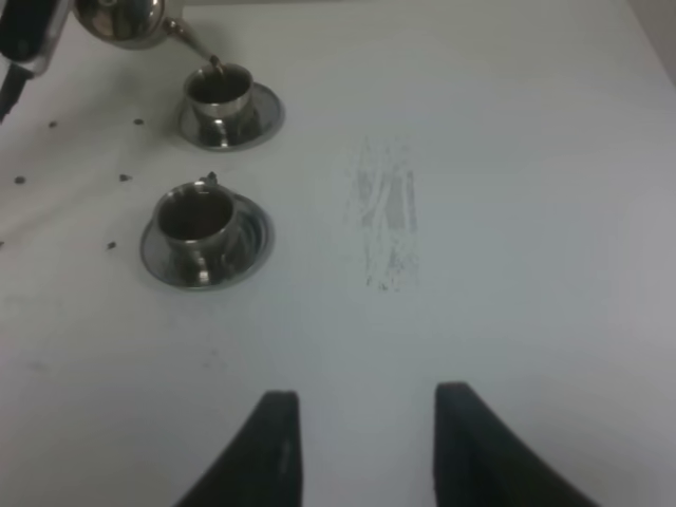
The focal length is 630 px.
(1) From the camera, how far is the point at [110, 320]? A rough figure will do.
Solution: 43 centimeters
(2) I want to know how far the point at [620, 386] is from the camera. A rough figure will do.
Solution: 39 centimeters
(3) how far between the point at [501, 200] and the point at [110, 320]
A rough figure will do.
Solution: 30 centimeters
